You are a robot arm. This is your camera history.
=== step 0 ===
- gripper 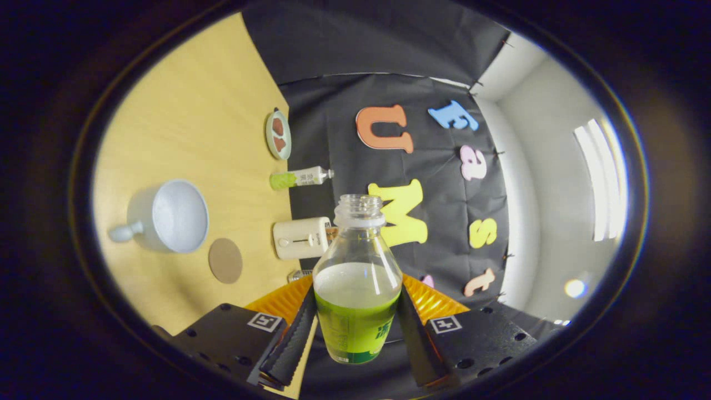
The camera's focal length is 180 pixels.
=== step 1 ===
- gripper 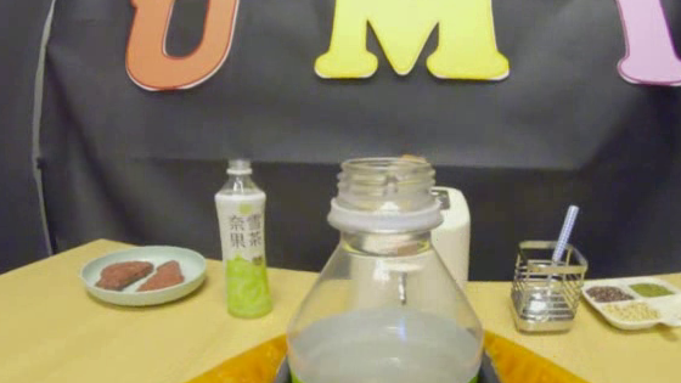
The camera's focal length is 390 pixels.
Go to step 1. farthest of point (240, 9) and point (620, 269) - point (240, 9)
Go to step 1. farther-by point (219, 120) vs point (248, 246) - 0.239 m
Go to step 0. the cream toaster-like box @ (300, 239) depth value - 0.495 m
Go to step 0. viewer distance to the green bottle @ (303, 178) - 0.550 m
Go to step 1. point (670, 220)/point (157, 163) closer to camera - point (670, 220)
